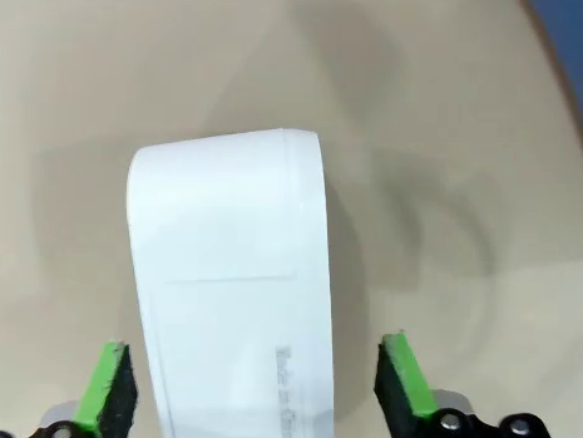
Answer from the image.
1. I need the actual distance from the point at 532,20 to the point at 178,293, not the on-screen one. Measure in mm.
173
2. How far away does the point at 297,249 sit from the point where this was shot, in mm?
105
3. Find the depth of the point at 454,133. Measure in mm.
169
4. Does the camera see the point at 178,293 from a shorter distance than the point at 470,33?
yes
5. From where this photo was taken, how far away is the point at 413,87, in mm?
166
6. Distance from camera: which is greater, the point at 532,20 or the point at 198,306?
point at 532,20
